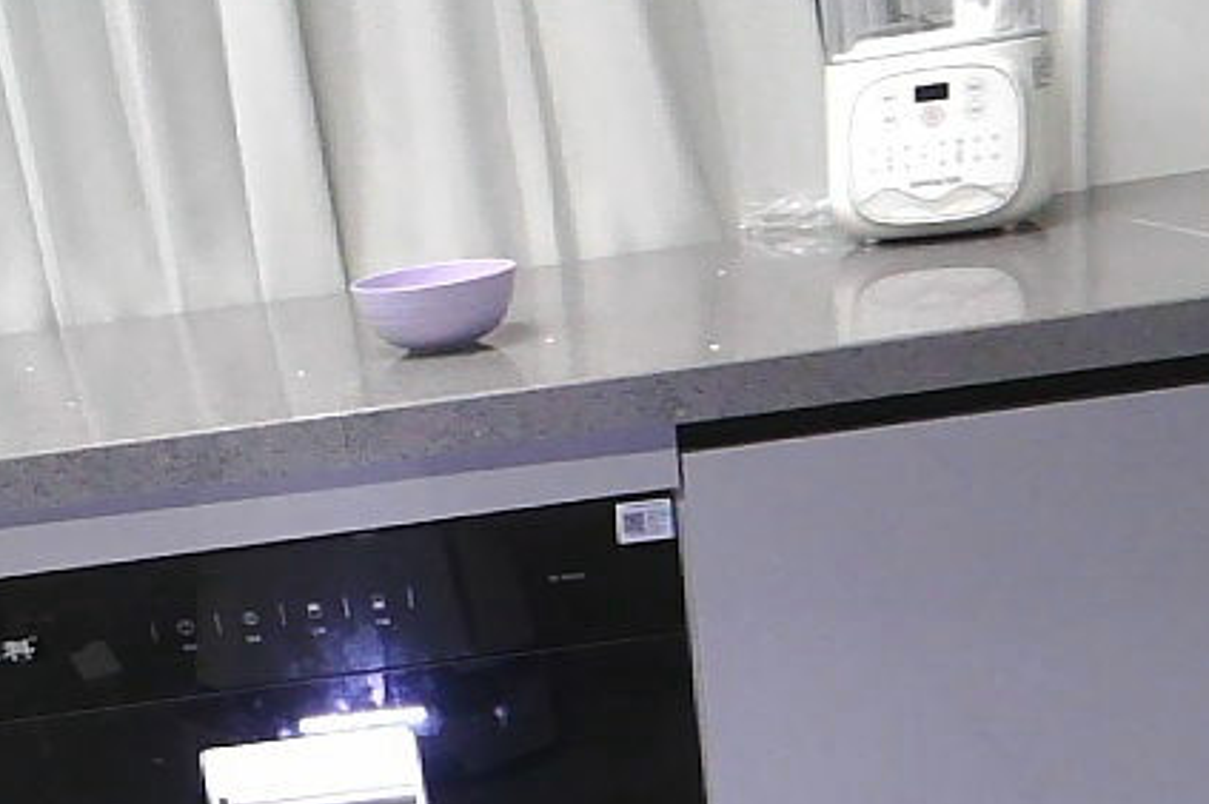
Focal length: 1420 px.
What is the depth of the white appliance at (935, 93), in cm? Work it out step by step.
Actual size ~ 19.5 cm
Endpoints: (825, 101), (1052, 85)
Size in the image = sqrt((1052 - 825)**2 + (101 - 85)**2) = 228 px
Distance from the camera = focal length * actual size / size in the image = 1420 * 19.5 / 228 = 121.4 cm
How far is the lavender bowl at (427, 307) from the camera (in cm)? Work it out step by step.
Actual size ~ 11.6 cm
Endpoints: (365, 318), (511, 294)
Size in the image = sqrt((511 - 365)**2 + (318 - 294)**2) = 148 px
Distance from the camera = focal length * actual size / size in the image = 1420 * 11.6 / 148 = 111.3 cm
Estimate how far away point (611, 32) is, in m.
1.49
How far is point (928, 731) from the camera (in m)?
1.07
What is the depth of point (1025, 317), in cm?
96.1
